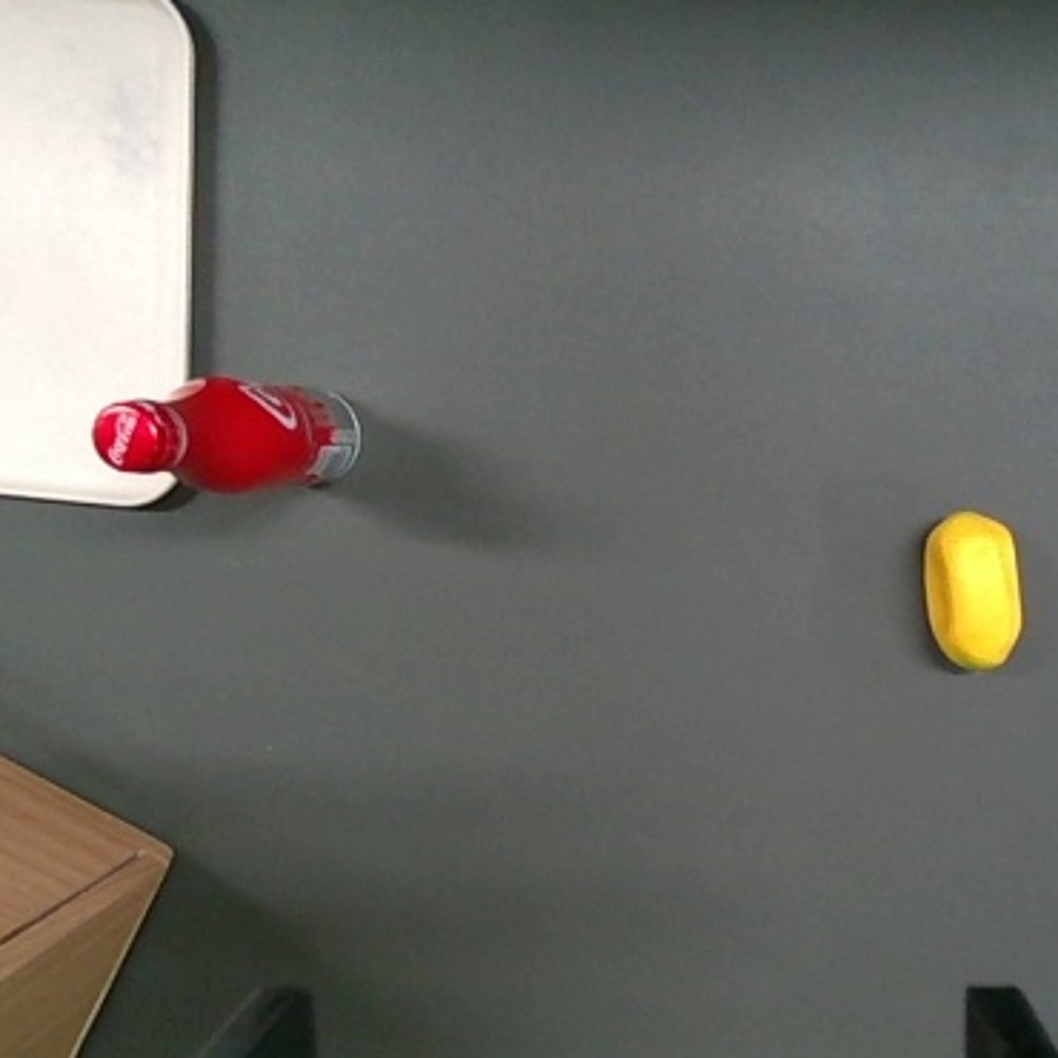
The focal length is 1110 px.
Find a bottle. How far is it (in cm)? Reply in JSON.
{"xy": [230, 436], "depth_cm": 45.6}
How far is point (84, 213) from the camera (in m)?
0.573
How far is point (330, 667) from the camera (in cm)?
61.1
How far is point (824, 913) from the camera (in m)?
0.630
